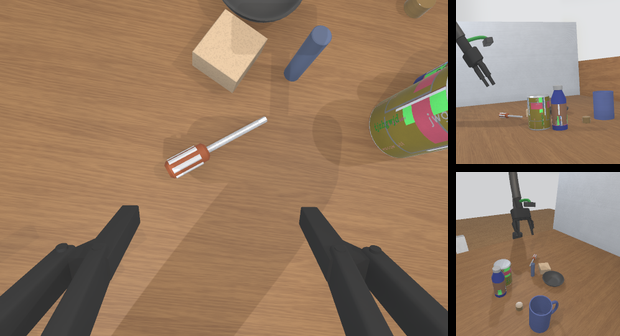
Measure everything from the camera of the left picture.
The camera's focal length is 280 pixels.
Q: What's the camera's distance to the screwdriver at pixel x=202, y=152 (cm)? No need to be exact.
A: 29 centimeters
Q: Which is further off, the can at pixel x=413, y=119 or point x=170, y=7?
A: point x=170, y=7
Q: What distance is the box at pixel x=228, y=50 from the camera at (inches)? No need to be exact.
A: 12 inches
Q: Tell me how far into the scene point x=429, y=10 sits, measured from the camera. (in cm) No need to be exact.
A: 37 centimeters
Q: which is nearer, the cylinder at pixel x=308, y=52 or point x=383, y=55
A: the cylinder at pixel x=308, y=52
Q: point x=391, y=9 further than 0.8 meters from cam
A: nope
